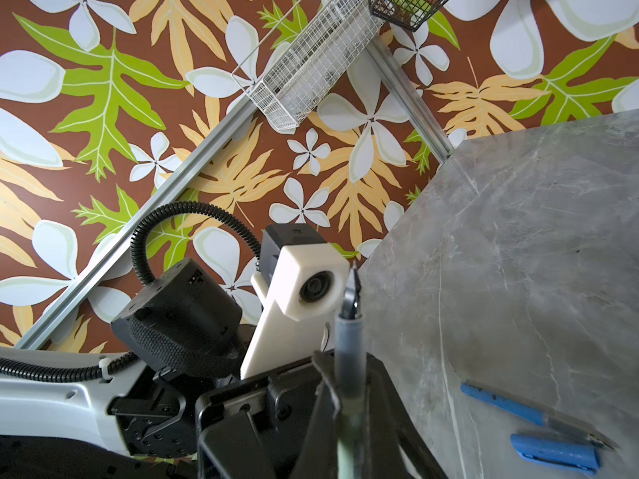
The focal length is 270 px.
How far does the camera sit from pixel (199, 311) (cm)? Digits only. 19.4
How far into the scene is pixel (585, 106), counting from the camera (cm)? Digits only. 37.9
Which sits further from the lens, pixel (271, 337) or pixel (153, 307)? pixel (153, 307)
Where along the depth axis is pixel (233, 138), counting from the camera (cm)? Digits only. 58.8
